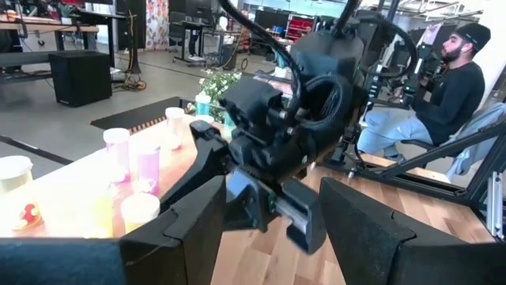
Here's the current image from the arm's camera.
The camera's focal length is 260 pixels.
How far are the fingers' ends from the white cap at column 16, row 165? The white cap at column 16, row 165 sits 0.232 meters from the gripper's fingertips.
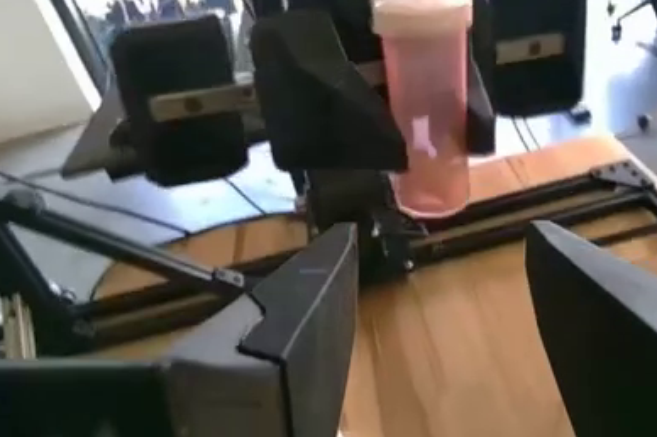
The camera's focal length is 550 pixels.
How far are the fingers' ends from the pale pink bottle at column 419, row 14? The pale pink bottle at column 419, row 14 sits 0.061 meters from the gripper's fingertips.
